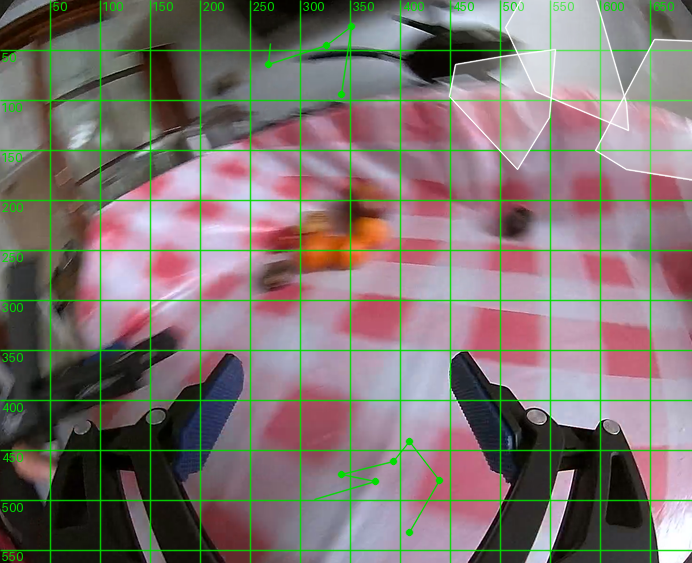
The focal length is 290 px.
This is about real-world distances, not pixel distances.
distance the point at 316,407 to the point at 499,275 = 20.0 cm
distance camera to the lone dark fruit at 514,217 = 28.6 cm
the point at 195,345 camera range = 27.7 cm
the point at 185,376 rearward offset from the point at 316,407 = 5.3 cm
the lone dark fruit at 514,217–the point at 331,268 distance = 22.3 cm
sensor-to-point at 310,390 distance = 19.9 cm
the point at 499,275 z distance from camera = 24.9 cm
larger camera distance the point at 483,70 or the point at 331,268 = The point at 483,70
